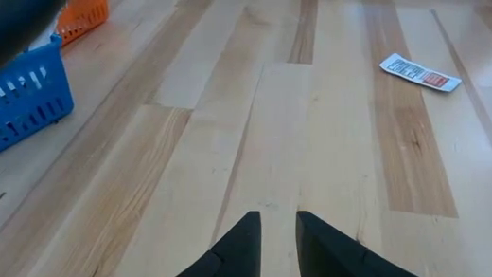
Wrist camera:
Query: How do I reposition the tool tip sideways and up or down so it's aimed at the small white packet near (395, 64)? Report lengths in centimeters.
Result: 12.2 centimeters to the right, 5.4 centimeters up.
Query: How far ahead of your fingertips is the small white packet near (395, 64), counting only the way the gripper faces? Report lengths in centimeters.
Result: 20.3 centimeters.
